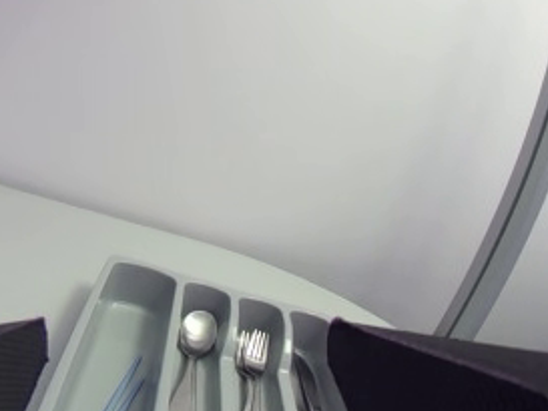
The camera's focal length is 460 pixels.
Input: Which would the camera see as farther away: the point at (382,219) or the point at (123,335)? Answer in a sentence.
Output: Of the pair the point at (382,219) and the point at (123,335), the one farther out is the point at (382,219).
Input: Do you think the point at (498,211) or the organizer at (121,285) is closer to the camera? Answer in a sentence.
Output: Comparing how far the point at (498,211) and the organizer at (121,285) are from the camera, the nearer is the organizer at (121,285).
Input: If you stretched a string from the point at (498,211) straight to the organizer at (121,285), how long would it be in inches? Answer in a sentence.
Output: The organizer at (121,285) lies at a distance from the point at (498,211) of about 22.9 inches.
Input: Which one is closer to the lens, the point at (143,231) or the point at (452,253), in this image? Answer in a sentence.
Output: Comparing the point at (143,231) with the point at (452,253), the nearer to the camera is the point at (143,231).
Input: Could you estimate how far the point at (7,151) is from the camera in inches? Answer in a sentence.
Output: The point at (7,151) has a depth from the camera of 27.3 inches.
